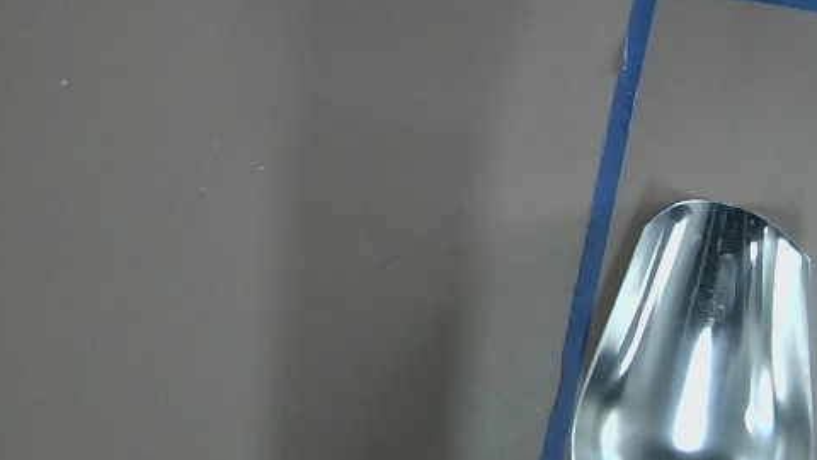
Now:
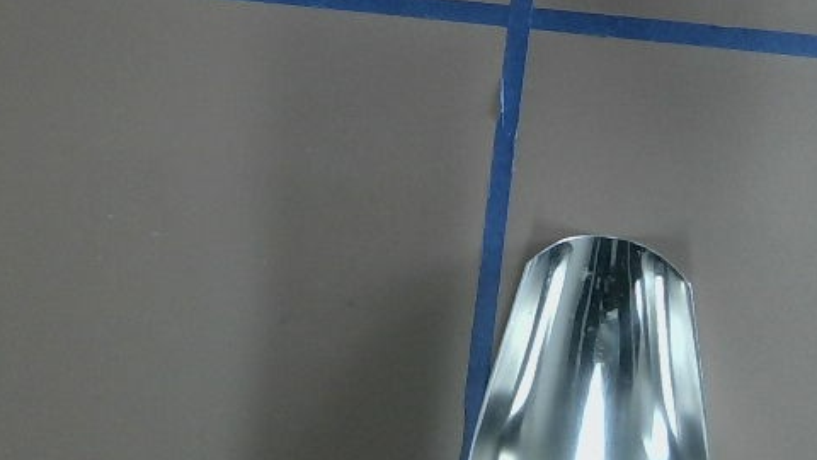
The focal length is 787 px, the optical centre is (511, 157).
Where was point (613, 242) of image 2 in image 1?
[729, 210]
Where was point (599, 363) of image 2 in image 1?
[708, 327]
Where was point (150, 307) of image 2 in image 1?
[255, 240]
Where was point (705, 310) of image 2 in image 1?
[815, 284]
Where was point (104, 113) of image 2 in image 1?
[215, 42]
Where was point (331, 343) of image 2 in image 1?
[434, 288]
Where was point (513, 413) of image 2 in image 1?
[620, 371]
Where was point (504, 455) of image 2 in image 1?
[607, 411]
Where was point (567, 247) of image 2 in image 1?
[687, 212]
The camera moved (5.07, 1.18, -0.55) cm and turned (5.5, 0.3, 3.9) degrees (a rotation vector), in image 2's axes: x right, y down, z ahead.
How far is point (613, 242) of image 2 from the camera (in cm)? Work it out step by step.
Same point in image 1: (729, 210)
Lens distortion: small
With the camera's turn undone = (729, 210) rotated by (-5.5, -0.3, -3.9) degrees = (732, 271)
Shift in x = 732 - 613 = 119 px
Pixels from centre = 732 - 511 = 221 px
Depth = (focal length × move right - pixels from centre × move ahead) / shift = (787 × 5.07 - 221 × (-0.55)) / 119 = (3990.09 - (-121.55)) / 119 = 4111.64 / 119 = 34.6 cm
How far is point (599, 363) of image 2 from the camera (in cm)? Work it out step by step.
Same point in image 1: (708, 327)
Lens distortion: small
With the camera's turn undone = (708, 327) rotated by (-5.5, -0.3, -3.9) degrees = (722, 393)
Shift in x = 722 - 599 = 123 px
Pixels from centre = 722 - 511 = 211 px
Depth = (focal length × move right - pixels from centre × move ahead) / shift = (787 × 5.07 - 211 × (-0.55)) / 123 = (3990.09 - (-116.05)) / 123 = 4106.14 / 123 = 33.4 cm
